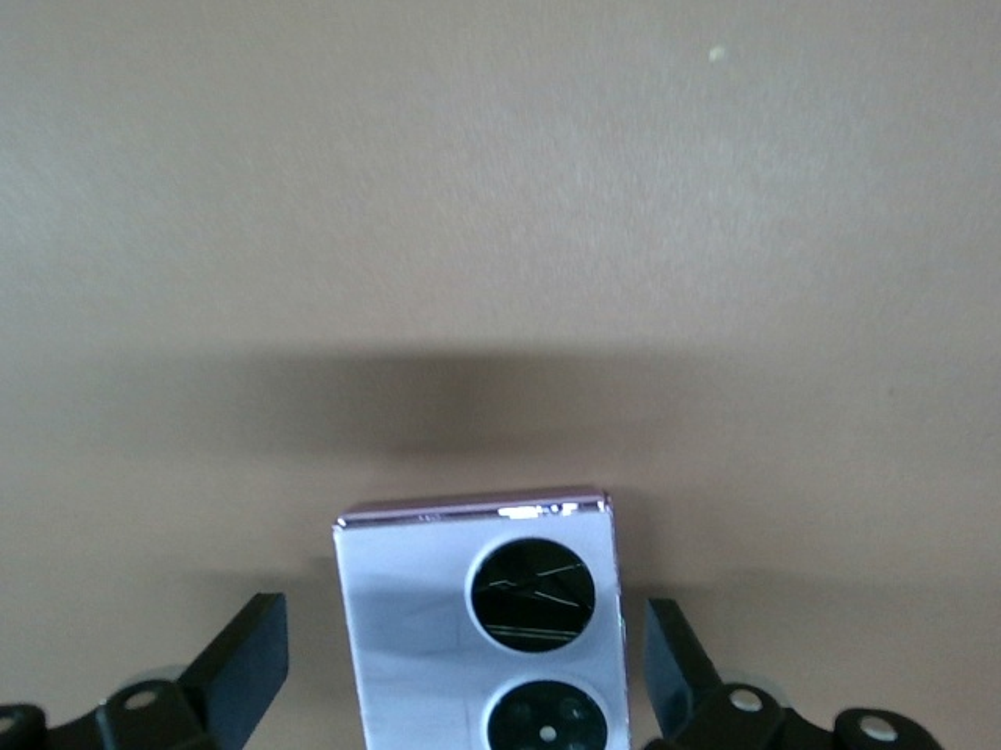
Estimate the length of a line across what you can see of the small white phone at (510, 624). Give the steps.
True size ≈ 7.1 cm
Edge pixels: (351, 638), (619, 616)
Size in pixels = √((619 − 351)² + (638 − 616)²) = 269 px
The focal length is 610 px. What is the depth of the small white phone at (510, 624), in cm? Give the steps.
Distance from the camera = focal length × true size / size in pixels = 610 × 7.1 / 269 = 16.1 cm
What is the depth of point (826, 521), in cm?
16.3
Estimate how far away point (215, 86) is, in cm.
15.6
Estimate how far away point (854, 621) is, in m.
0.17
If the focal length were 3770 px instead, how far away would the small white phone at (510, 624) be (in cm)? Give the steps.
Distance from the camera = focal length × true size / size in pixels = 3770 × 7.1 / 269 = 99.5 cm
